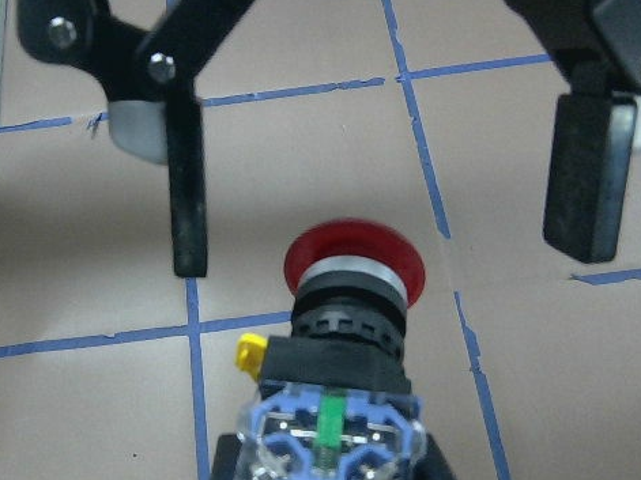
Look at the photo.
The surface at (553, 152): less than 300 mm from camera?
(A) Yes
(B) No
A

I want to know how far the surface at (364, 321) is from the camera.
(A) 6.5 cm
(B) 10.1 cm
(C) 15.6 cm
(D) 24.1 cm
C

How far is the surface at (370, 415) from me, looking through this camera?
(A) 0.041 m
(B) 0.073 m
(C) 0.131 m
C

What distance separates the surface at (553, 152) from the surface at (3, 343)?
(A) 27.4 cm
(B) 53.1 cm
B

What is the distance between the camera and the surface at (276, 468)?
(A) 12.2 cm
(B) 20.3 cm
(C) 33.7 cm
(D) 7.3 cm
A

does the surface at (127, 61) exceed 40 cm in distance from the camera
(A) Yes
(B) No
B

